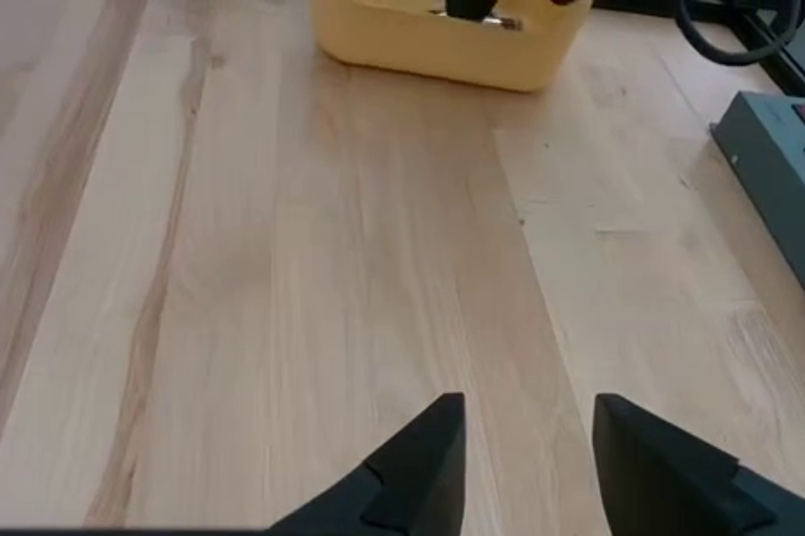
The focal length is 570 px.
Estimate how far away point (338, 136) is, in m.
0.35
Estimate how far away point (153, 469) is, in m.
0.21
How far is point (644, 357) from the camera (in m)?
0.29
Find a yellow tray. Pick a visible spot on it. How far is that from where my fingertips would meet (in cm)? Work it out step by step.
Where the fingertips would meet: at (535, 413), depth ≈ 10.9 cm
Yellow tray: at (381, 33), depth ≈ 38.0 cm
Forward = object depth - fingertip depth = 38.0 - 10.9 = 27.1 cm
Right of the fingertips ≈ -7.7 cm
Down from the fingertips ≈ -21.0 cm
Total distance = √(forward² + right² + down²) = √(27.1² + (-7.7)² + (-21.0)²) = 35.1 cm
